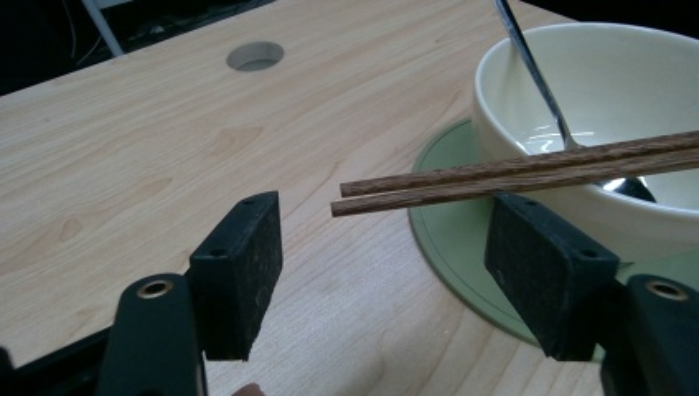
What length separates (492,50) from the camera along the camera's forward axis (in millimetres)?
165

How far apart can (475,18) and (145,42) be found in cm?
177.1

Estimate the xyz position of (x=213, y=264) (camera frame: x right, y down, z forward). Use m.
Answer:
(-0.026, 0.013, 0.068)

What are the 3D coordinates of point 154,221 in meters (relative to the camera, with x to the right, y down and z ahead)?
(-0.110, 0.013, 0.200)

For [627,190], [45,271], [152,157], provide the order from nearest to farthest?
[627,190] < [45,271] < [152,157]

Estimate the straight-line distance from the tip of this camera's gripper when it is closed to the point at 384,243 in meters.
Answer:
0.073

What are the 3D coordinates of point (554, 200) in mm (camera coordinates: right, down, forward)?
(63, 1, 109)

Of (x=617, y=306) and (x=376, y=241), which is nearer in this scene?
(x=617, y=306)

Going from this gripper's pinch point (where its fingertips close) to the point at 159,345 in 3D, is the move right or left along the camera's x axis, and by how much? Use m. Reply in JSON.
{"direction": "left", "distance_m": 0.038}

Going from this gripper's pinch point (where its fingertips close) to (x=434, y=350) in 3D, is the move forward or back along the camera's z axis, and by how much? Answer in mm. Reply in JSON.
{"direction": "forward", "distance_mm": 37}

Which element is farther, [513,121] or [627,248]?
[513,121]

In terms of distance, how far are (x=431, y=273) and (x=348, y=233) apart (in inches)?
1.83

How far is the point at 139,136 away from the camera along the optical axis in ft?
0.809

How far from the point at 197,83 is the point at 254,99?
5.7 centimetres

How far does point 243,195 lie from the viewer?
0.685 ft

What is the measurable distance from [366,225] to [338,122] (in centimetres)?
8.8

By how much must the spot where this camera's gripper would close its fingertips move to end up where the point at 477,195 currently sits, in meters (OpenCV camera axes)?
(0.026, -0.008, -0.013)

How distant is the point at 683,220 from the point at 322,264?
13.7cm

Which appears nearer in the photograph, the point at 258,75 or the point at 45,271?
the point at 45,271

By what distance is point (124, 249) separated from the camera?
0.618 feet

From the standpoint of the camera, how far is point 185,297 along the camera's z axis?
63 mm

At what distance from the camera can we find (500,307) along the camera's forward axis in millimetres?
156

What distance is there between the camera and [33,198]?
0.214 meters

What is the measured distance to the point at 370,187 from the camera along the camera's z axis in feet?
0.357

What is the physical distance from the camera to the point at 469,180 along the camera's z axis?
0.103 meters

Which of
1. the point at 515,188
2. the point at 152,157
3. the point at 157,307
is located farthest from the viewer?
the point at 152,157

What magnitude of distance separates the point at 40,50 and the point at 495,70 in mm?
1420
